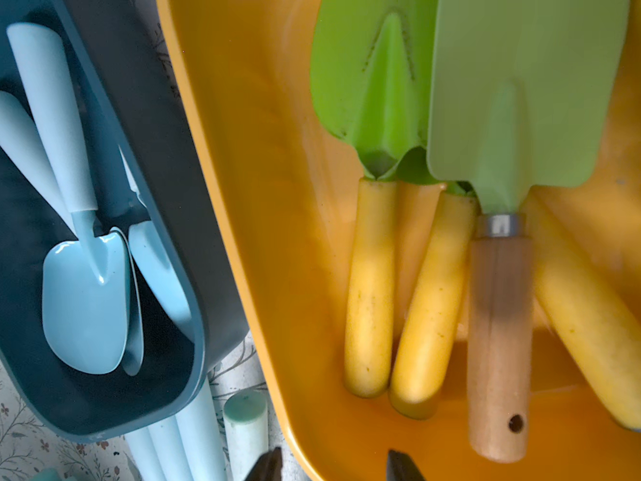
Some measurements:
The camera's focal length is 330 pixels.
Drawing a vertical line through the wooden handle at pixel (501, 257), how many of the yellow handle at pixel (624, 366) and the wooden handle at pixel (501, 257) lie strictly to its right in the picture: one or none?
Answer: one
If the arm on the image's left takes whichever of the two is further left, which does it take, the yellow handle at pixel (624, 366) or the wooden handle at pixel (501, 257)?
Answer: the wooden handle
